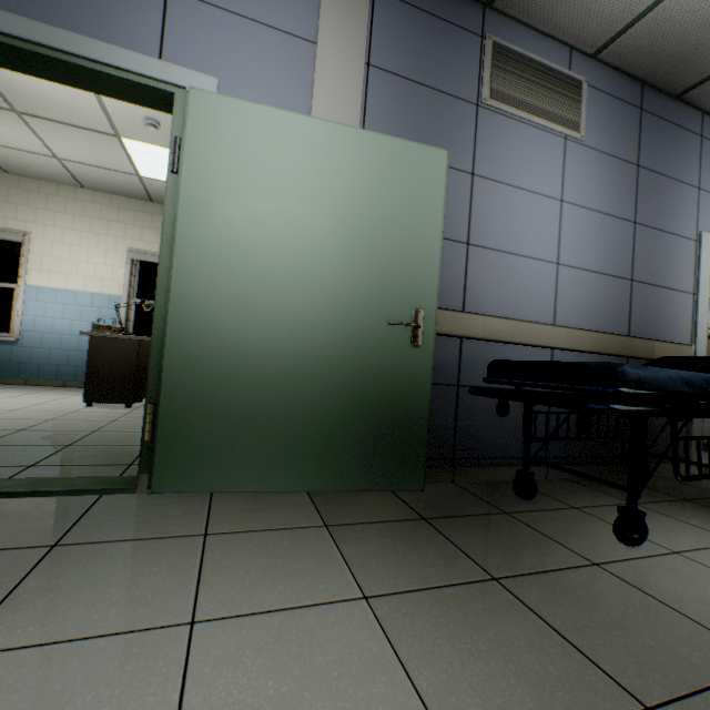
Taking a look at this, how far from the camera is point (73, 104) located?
3834mm

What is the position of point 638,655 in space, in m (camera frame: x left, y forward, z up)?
(-0.77, 0.97, -0.82)

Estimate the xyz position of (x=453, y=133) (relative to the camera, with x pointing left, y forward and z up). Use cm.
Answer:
(-66, 240, 150)

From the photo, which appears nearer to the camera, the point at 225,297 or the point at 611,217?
the point at 225,297

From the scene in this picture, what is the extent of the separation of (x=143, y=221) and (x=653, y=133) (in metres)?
7.02

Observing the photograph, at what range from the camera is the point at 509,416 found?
8.37ft

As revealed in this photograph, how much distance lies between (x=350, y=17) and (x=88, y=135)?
4.02 m

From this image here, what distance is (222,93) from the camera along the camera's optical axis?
6.33 feet

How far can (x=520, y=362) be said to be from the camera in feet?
6.35

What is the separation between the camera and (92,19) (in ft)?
5.70

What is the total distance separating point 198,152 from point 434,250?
136 centimetres

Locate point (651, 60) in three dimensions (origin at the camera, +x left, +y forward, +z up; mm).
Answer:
(-2323, 2779, 2306)

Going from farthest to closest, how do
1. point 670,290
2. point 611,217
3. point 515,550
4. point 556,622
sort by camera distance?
point 670,290, point 611,217, point 515,550, point 556,622

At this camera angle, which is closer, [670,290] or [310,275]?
[310,275]

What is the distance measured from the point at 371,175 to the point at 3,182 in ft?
22.5

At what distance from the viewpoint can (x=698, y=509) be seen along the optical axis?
7.27 ft

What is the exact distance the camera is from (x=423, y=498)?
79.8 inches

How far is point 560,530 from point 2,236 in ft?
26.2

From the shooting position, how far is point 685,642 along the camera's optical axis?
1.03 metres

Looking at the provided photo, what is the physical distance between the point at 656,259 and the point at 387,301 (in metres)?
2.68

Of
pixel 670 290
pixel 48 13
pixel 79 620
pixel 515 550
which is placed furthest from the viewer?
pixel 670 290

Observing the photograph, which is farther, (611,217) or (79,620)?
(611,217)

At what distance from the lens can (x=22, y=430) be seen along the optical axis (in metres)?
2.82
